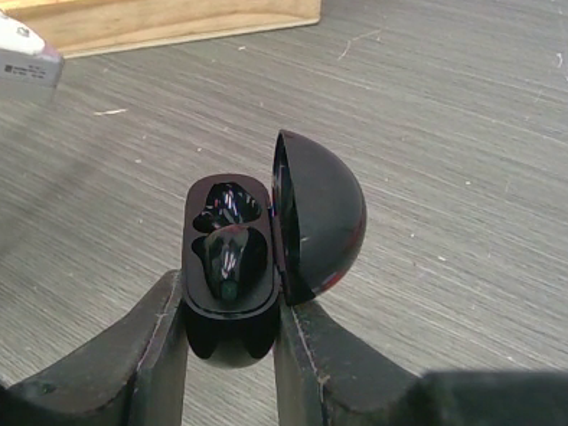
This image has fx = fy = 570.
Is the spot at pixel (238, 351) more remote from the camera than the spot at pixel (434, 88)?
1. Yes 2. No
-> 2
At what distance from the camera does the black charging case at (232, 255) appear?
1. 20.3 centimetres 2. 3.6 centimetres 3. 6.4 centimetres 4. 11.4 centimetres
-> 4
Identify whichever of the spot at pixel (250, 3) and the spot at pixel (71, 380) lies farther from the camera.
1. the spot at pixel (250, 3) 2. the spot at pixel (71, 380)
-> 1
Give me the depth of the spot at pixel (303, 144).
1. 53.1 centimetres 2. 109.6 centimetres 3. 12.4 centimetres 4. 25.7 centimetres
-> 3
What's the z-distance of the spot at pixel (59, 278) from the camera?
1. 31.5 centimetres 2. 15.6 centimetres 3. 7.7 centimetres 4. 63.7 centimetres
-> 1
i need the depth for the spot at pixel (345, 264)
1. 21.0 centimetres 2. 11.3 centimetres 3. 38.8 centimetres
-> 2
